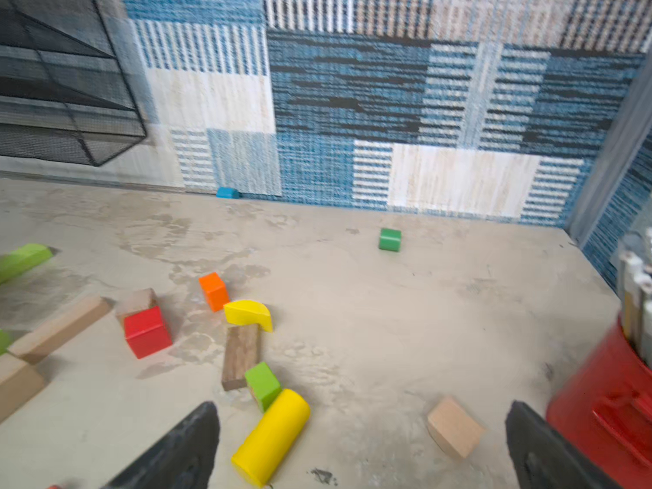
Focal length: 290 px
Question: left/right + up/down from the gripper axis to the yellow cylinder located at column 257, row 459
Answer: 2.9in to the left and 4.7in down.

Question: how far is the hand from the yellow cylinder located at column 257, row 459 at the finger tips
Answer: 6.0in.

